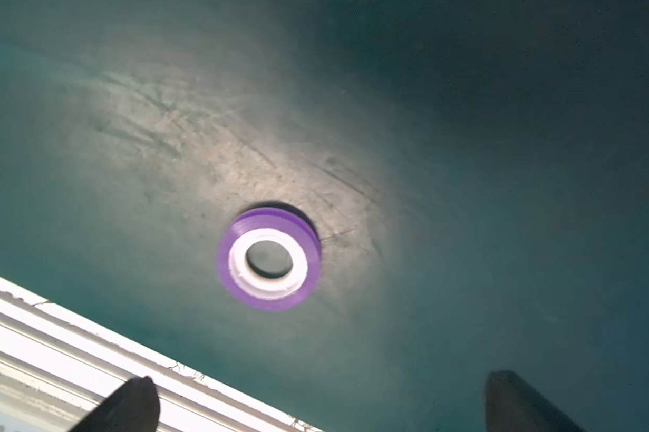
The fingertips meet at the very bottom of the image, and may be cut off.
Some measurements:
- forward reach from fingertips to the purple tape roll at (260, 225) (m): 0.089
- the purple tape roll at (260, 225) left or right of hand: left
